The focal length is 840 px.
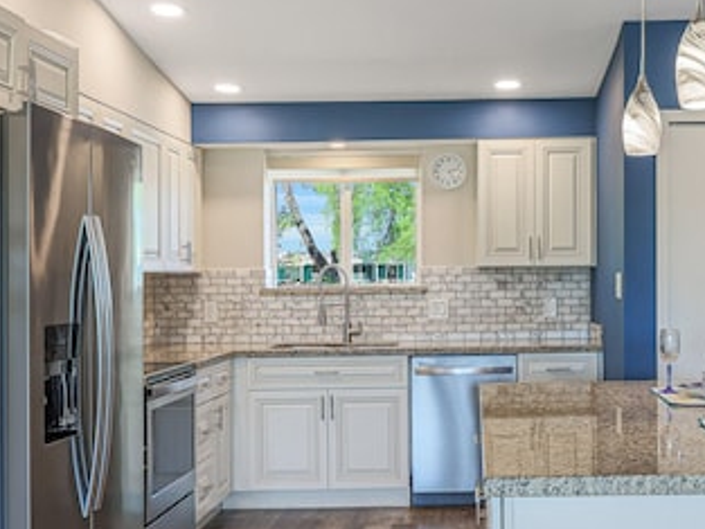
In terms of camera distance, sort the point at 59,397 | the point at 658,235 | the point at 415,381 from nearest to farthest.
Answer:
the point at 59,397, the point at 658,235, the point at 415,381

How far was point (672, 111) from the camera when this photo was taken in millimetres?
3779

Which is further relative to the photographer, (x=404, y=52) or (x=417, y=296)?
(x=417, y=296)

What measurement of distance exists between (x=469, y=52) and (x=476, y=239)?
52.5 inches

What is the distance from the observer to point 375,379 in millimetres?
4700

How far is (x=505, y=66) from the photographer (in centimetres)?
453

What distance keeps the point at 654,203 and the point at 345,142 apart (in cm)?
206

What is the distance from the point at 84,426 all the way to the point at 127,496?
45 centimetres

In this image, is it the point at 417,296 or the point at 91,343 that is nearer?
the point at 91,343

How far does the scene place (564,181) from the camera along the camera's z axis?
4929mm

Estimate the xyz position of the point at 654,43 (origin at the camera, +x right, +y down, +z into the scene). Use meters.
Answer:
(1.43, -1.05, 3.82)

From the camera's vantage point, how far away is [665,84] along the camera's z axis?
12.3 ft

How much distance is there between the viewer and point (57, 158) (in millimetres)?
2485

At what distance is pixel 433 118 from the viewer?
5.12 meters

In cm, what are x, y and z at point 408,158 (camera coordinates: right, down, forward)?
(38, -69, 543)

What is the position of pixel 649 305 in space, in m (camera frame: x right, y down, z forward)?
(1.41, 0.19, 3.81)

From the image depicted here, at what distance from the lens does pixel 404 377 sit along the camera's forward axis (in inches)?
184

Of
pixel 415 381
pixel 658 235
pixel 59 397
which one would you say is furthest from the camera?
pixel 415 381

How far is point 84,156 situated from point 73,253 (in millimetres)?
301

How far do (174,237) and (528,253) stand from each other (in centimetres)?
204

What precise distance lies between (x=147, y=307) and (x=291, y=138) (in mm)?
1357

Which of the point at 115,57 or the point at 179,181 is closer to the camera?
the point at 115,57

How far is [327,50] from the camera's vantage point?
14.5 feet
